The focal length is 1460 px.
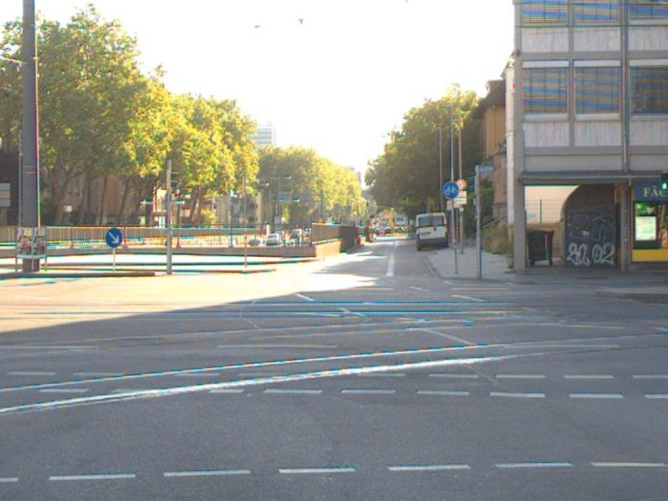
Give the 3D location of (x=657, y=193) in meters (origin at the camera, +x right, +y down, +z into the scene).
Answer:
(10.60, -1.78, 47.32)

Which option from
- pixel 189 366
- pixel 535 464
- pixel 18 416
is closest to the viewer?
pixel 535 464

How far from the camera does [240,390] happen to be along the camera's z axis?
1367 cm

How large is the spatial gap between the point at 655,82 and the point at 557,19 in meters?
3.92

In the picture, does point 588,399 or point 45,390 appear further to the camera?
point 45,390

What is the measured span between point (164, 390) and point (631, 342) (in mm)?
7400

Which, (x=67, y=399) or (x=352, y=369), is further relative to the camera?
(x=352, y=369)

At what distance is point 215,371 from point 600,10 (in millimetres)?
36003

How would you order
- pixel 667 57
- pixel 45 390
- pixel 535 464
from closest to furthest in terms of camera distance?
pixel 535 464, pixel 45 390, pixel 667 57

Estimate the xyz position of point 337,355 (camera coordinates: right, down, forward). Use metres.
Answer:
(0.04, 1.19, 17.48)

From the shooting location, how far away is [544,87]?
162ft

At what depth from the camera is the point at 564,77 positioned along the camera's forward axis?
49164mm

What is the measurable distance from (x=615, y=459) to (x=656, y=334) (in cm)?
1096

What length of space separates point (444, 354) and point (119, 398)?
5.02 meters

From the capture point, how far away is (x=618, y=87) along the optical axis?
4897 cm

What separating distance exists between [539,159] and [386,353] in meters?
32.6

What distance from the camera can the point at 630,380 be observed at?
14289 millimetres

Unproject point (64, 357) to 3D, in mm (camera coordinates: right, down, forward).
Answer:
(-3236, 1222, 17848)

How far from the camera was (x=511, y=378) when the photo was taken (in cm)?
1469

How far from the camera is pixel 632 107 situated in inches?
1928

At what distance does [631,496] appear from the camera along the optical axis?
838 cm

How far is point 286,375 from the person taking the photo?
49.5 feet
